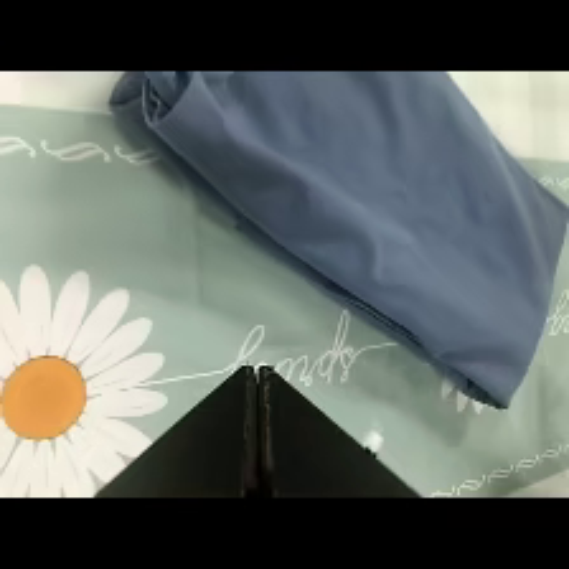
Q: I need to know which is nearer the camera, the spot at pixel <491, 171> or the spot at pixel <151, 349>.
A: In the depth comparison of the spot at pixel <491, 171> and the spot at pixel <151, 349>, the closer one is the spot at pixel <151, 349>.
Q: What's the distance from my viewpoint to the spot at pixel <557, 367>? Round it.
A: Looking through the camera, the spot at pixel <557, 367> is about 50 cm away.
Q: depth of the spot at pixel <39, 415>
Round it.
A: Measured from the camera, the spot at pixel <39, 415> is 27 cm away.
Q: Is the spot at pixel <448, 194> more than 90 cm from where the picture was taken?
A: Nope
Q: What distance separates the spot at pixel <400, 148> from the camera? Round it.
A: From the look of it, the spot at pixel <400, 148> is 39 cm from the camera.
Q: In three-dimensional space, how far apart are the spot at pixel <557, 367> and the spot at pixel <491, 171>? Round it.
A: The Euclidean distance from the spot at pixel <557, 367> to the spot at pixel <491, 171> measures 19 cm.
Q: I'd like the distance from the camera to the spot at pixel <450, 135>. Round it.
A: Seen from the camera, the spot at pixel <450, 135> lies at a depth of 41 cm.
